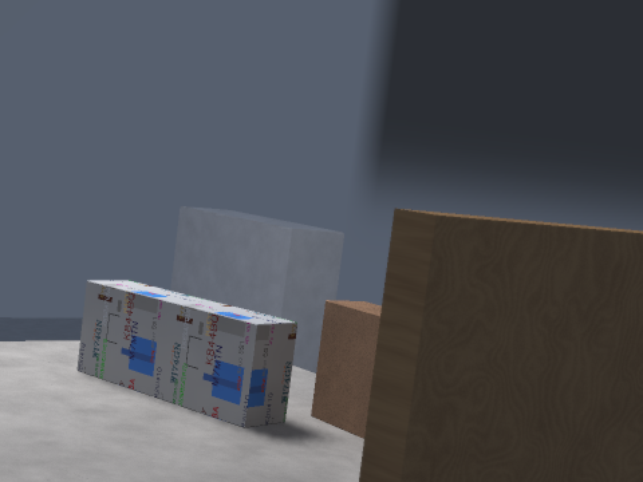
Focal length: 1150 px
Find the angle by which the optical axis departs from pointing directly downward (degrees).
about 86°

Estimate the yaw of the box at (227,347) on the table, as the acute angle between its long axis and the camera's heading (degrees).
about 52°

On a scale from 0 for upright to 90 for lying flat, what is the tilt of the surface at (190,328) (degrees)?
about 0°

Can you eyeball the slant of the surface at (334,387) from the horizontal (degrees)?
about 90°

